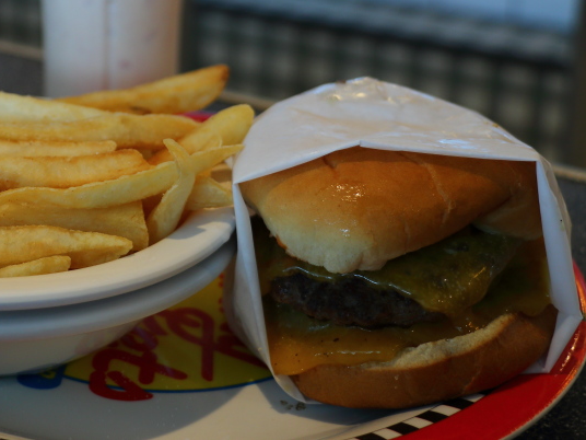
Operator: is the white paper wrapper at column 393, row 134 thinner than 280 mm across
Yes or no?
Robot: Yes
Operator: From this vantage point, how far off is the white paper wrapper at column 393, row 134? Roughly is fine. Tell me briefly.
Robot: Around 553 mm.
